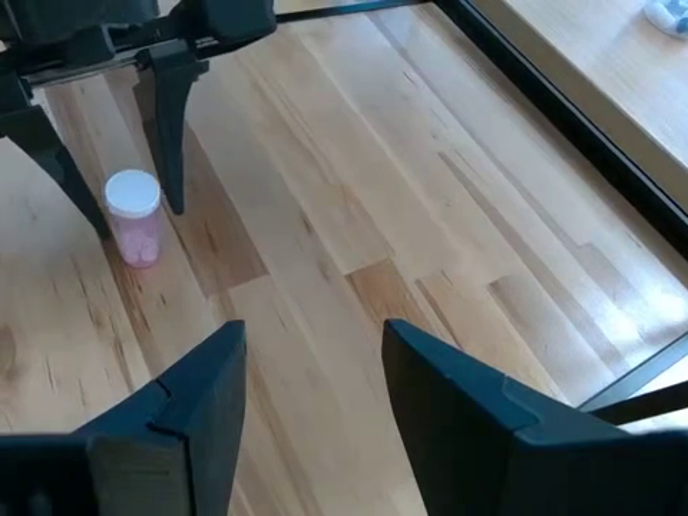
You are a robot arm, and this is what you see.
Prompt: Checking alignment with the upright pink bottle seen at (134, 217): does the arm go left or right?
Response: Left.

